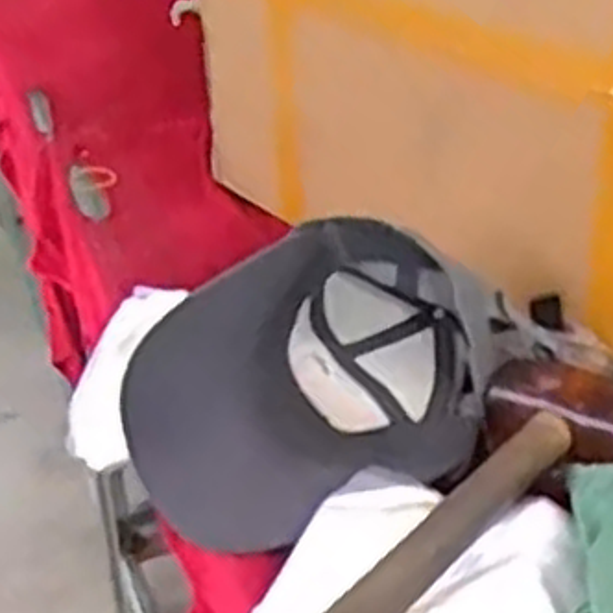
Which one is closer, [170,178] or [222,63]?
[222,63]

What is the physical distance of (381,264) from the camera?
74.6 centimetres

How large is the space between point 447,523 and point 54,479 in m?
1.251

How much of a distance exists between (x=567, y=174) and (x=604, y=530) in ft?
0.856

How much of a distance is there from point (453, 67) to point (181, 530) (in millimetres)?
361

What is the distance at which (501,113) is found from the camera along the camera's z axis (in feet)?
2.617

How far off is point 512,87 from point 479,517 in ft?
0.938

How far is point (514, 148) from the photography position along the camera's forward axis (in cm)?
80.4

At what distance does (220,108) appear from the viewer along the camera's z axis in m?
1.084

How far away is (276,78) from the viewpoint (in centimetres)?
101.4

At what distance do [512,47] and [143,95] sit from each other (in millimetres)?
683

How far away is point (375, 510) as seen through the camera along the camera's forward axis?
69.7 centimetres

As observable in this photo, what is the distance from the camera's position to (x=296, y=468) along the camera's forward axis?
787 mm

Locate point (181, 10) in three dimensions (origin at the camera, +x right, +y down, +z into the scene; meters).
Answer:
(-0.139, -0.332, 1.340)

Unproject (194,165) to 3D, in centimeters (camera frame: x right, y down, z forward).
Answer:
(-11.1, -14.1, 119.7)

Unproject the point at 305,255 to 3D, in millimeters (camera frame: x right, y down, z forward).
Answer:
(0, -31, 737)

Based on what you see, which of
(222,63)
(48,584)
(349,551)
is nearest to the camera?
(349,551)

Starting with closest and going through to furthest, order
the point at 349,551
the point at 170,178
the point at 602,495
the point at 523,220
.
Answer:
1. the point at 602,495
2. the point at 349,551
3. the point at 523,220
4. the point at 170,178

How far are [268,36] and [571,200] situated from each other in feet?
1.158

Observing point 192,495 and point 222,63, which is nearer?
point 192,495

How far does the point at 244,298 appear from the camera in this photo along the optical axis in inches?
28.90

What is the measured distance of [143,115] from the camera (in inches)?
52.78

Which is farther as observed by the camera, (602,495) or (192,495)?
(192,495)
